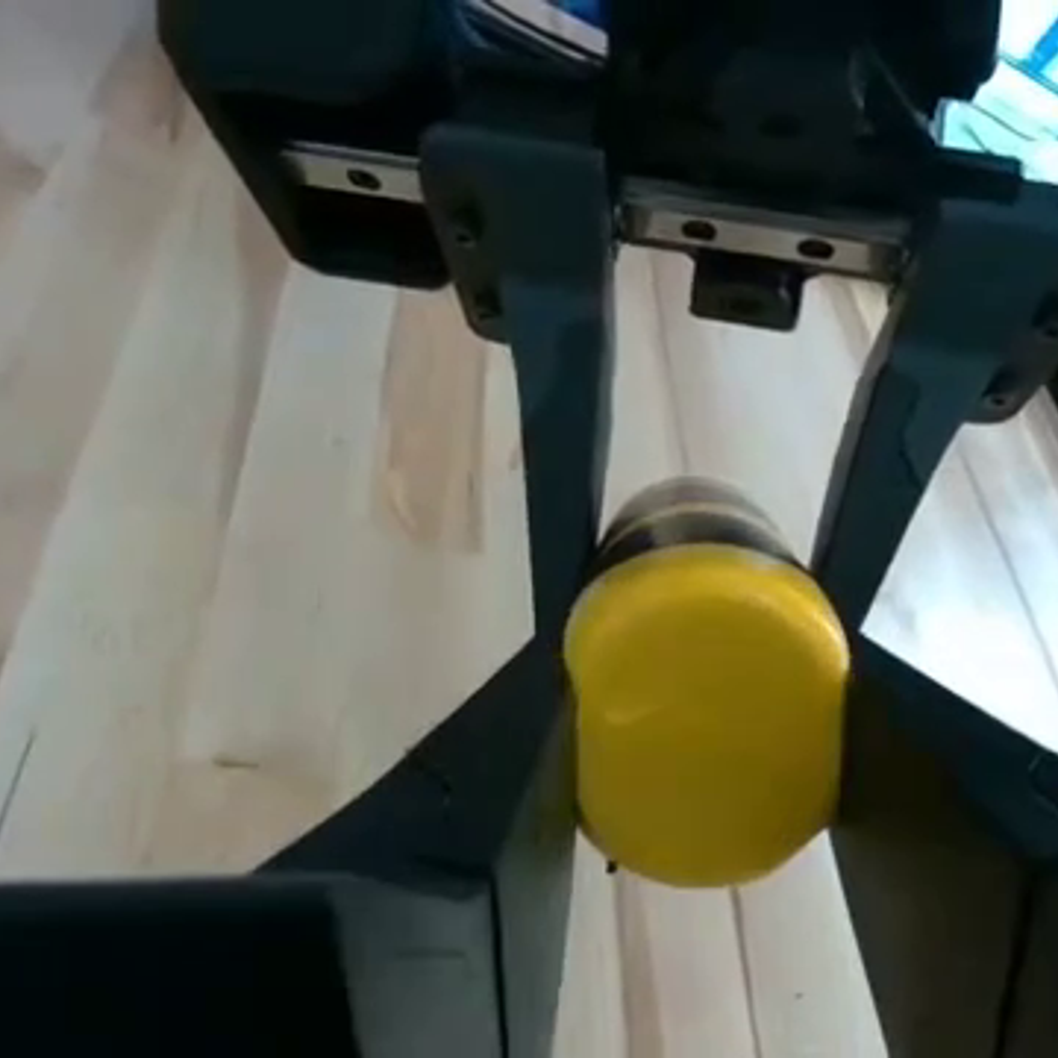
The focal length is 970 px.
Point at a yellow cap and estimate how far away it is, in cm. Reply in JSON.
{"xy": [703, 633], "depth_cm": 9.3}
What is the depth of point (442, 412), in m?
0.386
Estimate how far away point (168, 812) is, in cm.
24.7
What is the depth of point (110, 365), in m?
0.320
